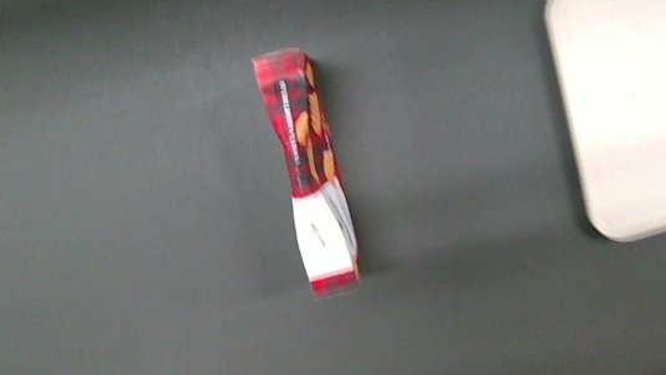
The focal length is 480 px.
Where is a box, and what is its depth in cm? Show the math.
Pixel: (311, 169)
Edges: (279, 51), (339, 286)
Size in pixels = √((339 − 279)² + (286 − 51)²) = 243 px
Physical size ≈ 21.3 cm
Distance from the camera = focal length × physical size / size in pixels = 480 × 21.3 / 243 = 42.1 cm
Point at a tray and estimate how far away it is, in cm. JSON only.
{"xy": [638, 94], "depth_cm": 46.9}
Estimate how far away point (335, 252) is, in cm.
44.2
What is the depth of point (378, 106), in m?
0.49
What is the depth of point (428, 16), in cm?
46.5
